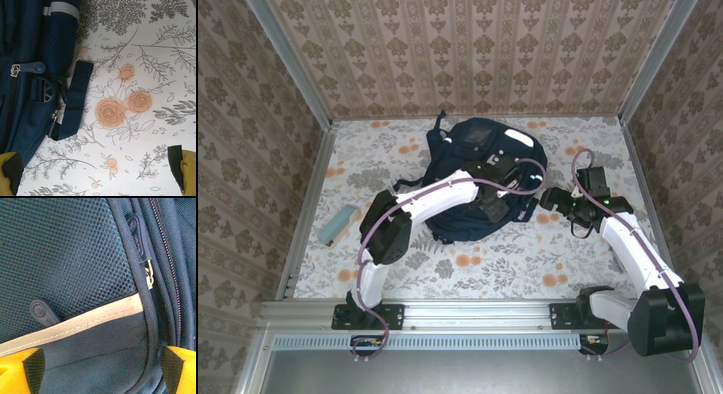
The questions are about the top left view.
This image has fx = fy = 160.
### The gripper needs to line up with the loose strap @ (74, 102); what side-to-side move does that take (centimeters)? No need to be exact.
3 centimeters to the left

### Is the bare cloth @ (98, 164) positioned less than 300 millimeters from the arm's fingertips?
yep

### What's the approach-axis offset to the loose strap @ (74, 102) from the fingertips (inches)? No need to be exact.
around 5 inches

